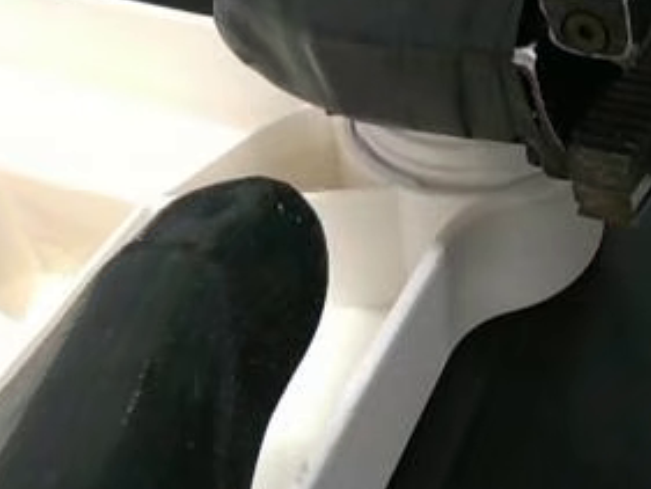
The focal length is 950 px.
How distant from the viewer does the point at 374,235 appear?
7.17 inches

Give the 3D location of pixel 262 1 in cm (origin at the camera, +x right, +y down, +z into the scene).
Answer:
(-0.9, -3.6, 13.8)

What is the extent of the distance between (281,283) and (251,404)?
0.01m

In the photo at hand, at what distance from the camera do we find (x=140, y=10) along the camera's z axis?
0.650 ft

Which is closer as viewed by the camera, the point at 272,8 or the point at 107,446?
the point at 107,446

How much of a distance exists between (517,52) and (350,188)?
0.07m

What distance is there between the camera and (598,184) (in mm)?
116

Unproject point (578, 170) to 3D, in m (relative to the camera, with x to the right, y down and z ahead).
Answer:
(0.032, -0.009, 0.117)

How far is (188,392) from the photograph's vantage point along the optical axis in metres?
0.07

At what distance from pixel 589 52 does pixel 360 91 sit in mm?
38

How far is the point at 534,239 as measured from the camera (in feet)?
0.57

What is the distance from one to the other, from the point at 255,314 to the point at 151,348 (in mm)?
16

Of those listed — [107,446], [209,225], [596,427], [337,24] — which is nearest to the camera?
[107,446]

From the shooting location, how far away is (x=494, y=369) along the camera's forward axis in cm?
18.9

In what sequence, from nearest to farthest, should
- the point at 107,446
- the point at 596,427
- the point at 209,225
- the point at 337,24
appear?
the point at 107,446, the point at 209,225, the point at 337,24, the point at 596,427

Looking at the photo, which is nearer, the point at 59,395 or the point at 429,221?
the point at 59,395

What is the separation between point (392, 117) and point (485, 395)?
0.07 metres

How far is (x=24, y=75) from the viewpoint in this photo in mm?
233

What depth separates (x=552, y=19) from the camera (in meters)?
0.11

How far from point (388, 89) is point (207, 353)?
0.07 metres

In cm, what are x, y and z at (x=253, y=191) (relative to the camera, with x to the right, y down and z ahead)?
(-0.7, -0.6, 9.8)

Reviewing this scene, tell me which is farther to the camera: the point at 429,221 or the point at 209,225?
the point at 429,221

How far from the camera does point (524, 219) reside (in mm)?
171
